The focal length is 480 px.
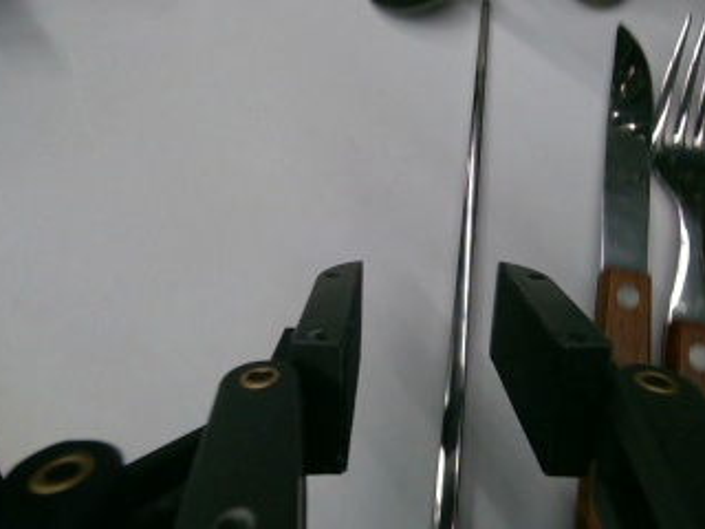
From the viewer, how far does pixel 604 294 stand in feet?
0.423

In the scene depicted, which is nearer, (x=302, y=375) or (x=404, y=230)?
(x=302, y=375)

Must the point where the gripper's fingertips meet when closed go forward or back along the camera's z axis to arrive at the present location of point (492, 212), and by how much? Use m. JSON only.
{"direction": "forward", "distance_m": 0.042}

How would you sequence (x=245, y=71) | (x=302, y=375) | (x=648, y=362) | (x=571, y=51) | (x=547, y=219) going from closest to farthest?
1. (x=302, y=375)
2. (x=648, y=362)
3. (x=547, y=219)
4. (x=571, y=51)
5. (x=245, y=71)

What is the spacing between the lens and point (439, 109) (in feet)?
0.575

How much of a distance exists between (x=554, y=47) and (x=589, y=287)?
0.100 meters

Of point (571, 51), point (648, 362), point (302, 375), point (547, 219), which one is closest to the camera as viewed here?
point (302, 375)

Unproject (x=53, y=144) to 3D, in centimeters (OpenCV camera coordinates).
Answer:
(-12.2, -4.9, 20.2)

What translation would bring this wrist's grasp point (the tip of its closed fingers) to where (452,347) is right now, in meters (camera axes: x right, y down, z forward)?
(0.014, 0.017, 0.026)

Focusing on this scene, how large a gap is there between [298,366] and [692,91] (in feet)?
0.555

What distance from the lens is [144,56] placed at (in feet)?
0.713

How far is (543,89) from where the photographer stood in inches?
6.74

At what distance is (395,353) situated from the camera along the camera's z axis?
13.9cm

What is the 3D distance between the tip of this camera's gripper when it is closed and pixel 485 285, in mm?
41

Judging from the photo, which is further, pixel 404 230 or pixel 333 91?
pixel 333 91

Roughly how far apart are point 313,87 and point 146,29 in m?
0.095

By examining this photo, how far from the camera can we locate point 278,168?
176 mm

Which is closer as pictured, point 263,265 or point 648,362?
point 648,362

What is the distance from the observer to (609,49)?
175 millimetres

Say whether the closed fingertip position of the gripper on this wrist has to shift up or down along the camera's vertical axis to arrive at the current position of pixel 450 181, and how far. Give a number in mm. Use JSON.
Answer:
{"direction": "up", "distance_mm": 35}

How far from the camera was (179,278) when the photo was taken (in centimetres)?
16.4

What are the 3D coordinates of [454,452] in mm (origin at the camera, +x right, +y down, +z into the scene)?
(27, 50, 125)

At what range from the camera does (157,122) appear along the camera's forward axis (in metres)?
0.198

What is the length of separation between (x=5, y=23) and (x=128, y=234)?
15.8 cm

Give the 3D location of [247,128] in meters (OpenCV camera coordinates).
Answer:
(-0.040, -0.052, 0.187)

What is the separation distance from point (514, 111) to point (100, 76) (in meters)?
0.178
